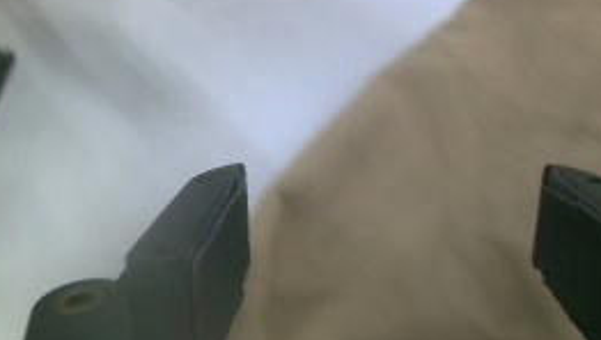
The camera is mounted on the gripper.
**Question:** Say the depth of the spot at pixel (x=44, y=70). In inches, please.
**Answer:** 8.2 in

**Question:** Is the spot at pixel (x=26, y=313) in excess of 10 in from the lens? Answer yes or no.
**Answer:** No

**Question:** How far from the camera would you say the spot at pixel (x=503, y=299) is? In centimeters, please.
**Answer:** 13.3 cm

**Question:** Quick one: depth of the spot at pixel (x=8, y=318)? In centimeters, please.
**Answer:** 15.1 cm

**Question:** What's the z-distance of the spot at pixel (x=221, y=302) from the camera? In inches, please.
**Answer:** 3.3 in

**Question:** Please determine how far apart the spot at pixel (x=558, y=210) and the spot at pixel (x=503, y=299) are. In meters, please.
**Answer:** 0.053 m

